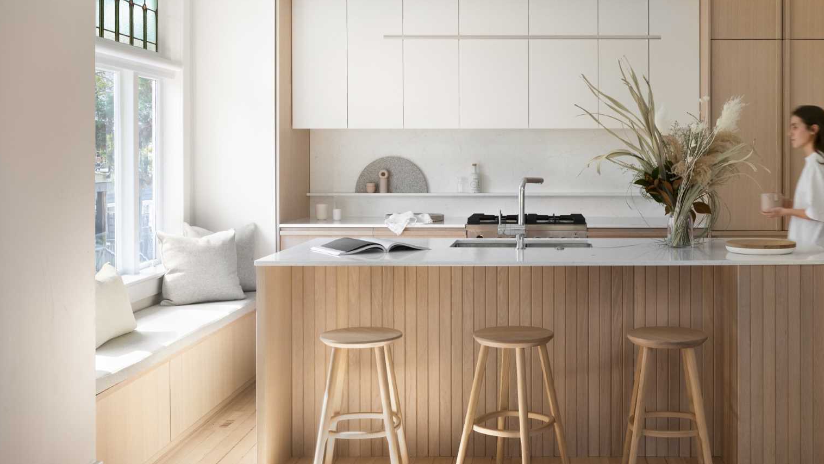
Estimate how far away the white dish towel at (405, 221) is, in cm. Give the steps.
Edge pixels: (387, 228), (428, 213)
True size ≈ 26.3 cm
Size in the image = √((428 - 387)² + (228 - 213)²) = 44 px
Focal length ≈ 780 px
Distance from the camera = focal length × true size / size in the image = 780 × 26.3 / 44 = 466.2 cm
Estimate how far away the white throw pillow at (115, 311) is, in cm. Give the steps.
Edge pixels: (109, 264), (111, 340)
True size ≈ 34.1 cm
Size in the image = √((111 - 109)² + (340 - 264)²) = 76 px
Distance from the camera = focal length × true size / size in the image = 780 × 34.1 / 76 = 350.0 cm
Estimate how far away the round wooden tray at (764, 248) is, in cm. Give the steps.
Edge pixels: (725, 247), (795, 247)
True size ≈ 28.8 cm
Size in the image = 795 - 725 = 70 px
Distance from the camera = focal length × true size / size in the image = 780 × 28.8 / 70 = 320.9 cm
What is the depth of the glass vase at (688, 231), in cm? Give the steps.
Edge pixels: (691, 214), (691, 246)
True size ≈ 14.0 cm
Size in the image = 246 - 214 = 32 px
Distance from the camera = focal length × true size / size in the image = 780 × 14.0 / 32 = 341.2 cm
